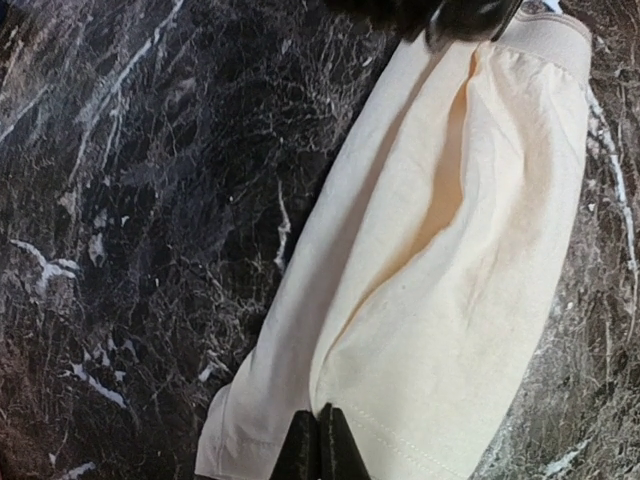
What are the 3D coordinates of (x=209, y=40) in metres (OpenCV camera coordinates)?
(-0.054, -0.105, 0.154)

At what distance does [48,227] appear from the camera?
155 millimetres

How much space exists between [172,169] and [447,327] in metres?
0.133

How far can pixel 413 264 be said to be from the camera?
0.114m

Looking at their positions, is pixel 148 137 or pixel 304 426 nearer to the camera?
pixel 304 426

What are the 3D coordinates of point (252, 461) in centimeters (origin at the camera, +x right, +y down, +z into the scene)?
(-2.4, 9.0, 11.9)

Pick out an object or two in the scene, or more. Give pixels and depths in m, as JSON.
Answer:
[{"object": "hem", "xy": [400, 441], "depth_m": 0.106}]

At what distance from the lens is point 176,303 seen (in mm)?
141

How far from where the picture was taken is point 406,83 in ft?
0.426

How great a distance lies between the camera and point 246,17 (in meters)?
0.153

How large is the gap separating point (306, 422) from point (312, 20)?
0.172 meters

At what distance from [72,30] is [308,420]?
0.278 m

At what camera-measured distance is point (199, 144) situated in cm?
14.7

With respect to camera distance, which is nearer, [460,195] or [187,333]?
[460,195]

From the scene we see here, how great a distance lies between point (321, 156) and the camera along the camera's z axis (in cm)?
14.0

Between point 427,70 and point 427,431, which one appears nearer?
point 427,431

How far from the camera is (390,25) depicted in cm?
14.3
